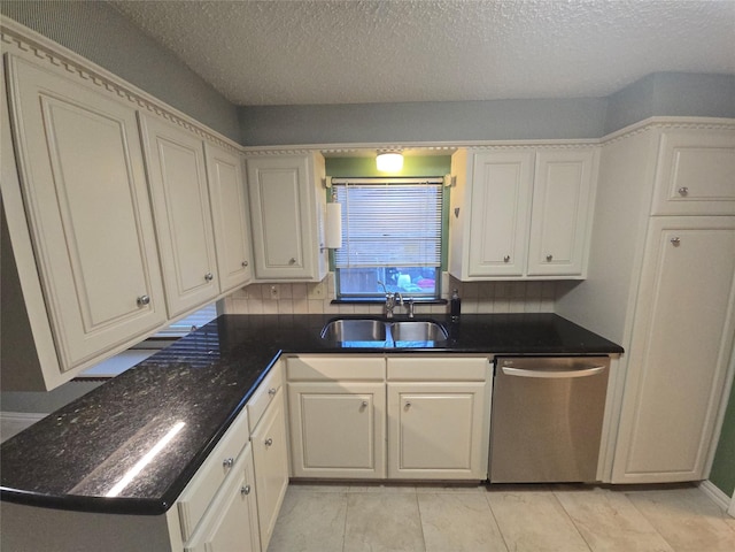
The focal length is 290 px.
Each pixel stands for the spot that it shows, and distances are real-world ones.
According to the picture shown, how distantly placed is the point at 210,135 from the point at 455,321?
1.90 metres

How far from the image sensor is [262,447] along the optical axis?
1.36m

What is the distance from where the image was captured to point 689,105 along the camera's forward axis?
1459mm

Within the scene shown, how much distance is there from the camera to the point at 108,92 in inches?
36.6

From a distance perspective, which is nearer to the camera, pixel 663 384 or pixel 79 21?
pixel 79 21

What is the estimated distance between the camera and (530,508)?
169 cm

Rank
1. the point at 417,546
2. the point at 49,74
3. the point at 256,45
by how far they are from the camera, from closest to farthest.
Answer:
the point at 49,74, the point at 256,45, the point at 417,546

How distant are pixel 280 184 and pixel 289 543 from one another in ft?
6.65

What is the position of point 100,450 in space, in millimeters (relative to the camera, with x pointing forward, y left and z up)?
(902, 834, -544)

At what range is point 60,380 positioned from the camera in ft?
2.51

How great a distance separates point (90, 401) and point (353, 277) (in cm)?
164

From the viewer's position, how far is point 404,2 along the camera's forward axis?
1041 millimetres

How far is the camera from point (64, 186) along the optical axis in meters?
0.78

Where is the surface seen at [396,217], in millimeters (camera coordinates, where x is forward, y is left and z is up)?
(2248, -228, 452)

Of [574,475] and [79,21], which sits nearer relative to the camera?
[79,21]

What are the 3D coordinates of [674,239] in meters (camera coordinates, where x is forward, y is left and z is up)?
(1.47, -1.57, 0.18)

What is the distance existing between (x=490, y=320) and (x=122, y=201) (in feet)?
7.05

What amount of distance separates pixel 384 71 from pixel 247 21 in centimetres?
67

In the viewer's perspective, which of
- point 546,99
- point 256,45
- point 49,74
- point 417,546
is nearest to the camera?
point 49,74

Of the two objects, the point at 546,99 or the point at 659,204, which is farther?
the point at 546,99

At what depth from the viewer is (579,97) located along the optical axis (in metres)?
1.80

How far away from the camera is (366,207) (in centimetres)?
223

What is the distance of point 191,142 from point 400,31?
104cm
